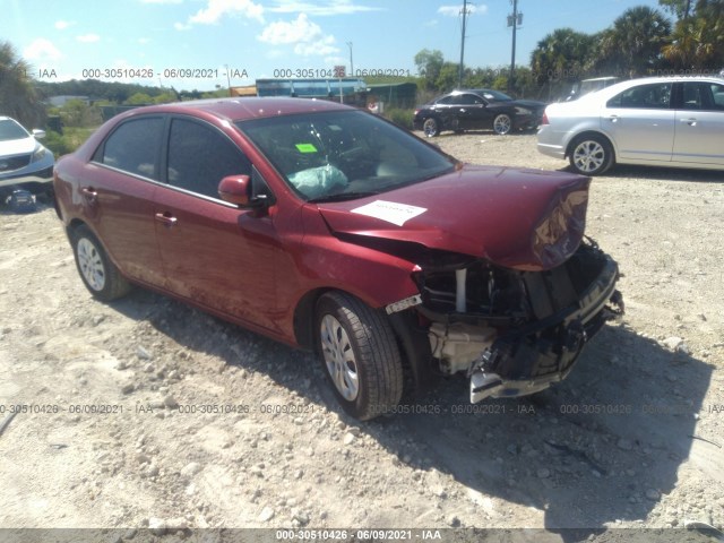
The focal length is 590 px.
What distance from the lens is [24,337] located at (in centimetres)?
480

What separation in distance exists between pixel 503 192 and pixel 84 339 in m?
3.49

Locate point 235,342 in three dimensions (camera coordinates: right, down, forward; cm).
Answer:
(-93, 52, 435)

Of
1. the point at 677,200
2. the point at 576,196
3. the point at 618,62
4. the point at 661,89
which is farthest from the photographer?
the point at 618,62

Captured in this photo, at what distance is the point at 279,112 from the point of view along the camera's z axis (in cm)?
404

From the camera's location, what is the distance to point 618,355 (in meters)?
3.86

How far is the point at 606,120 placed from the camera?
926 cm

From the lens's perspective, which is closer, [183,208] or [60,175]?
[183,208]

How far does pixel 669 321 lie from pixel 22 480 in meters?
4.27

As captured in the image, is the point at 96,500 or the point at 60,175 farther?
the point at 60,175

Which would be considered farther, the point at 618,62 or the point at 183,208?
the point at 618,62

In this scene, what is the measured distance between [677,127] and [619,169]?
4.68 feet

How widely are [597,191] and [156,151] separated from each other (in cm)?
622

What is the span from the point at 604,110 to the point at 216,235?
7.67m

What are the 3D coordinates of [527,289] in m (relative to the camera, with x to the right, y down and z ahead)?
(0.84, 0.09, 2.96)

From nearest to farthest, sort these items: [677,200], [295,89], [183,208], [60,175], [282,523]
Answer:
[282,523] → [183,208] → [60,175] → [677,200] → [295,89]

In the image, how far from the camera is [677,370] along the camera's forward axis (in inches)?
145

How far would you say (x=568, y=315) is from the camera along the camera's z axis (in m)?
2.98

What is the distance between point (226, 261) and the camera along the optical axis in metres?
3.74

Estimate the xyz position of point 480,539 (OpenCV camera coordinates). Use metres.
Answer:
(0.52, 1.17, 2.57)

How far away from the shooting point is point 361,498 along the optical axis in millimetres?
2842

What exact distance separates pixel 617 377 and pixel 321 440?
1.87 meters

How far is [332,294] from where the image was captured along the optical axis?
3160mm
